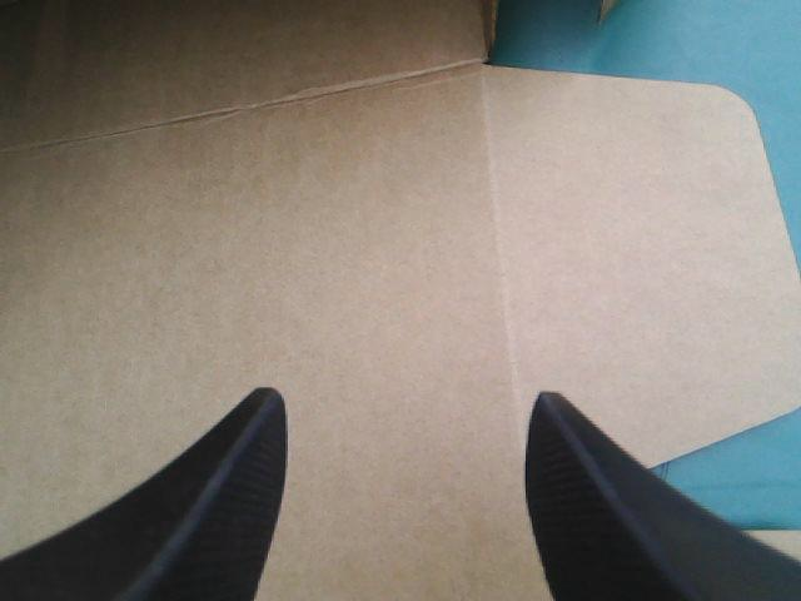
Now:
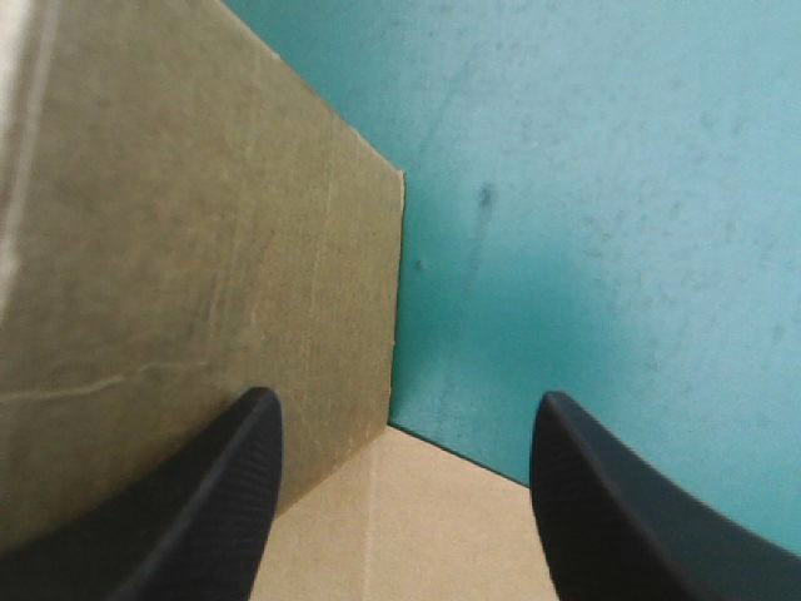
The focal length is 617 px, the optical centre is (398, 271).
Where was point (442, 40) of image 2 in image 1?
out of view
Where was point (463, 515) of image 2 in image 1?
[579, 118]
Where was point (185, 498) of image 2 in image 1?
on the gripper
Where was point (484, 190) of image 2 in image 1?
out of view
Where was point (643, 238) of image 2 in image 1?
out of view
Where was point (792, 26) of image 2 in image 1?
out of view
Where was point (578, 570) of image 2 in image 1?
on the gripper
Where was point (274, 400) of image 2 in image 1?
on the gripper
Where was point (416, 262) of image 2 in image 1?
out of view
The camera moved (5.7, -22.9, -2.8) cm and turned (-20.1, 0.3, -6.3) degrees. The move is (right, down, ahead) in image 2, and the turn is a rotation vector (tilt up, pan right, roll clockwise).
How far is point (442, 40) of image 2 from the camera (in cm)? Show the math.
In image 1: out of view, so can't triangulate
Depth by eye ≈ 24.2 cm
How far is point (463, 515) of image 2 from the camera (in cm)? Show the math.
In image 1: (579, 118)
Lens distortion: small
Corrected for the turn = (579, 118) rotated by (20.1, -0.3, 6.3) degrees = (636, -118)
Parallax in y = -118 − 515 = -633 px
Pixels from centre = -118 − 271 = -389 px
Depth = (focal length × move down − pixels from centre × move ahead) ÷ parallax = (617 × (-22.9) − (-389) × (-2.8)) ÷ (-633) = (-14129.3 − 1089.2) ÷ (-633) = -15218.5 ÷ (-633) = 24.0 cm
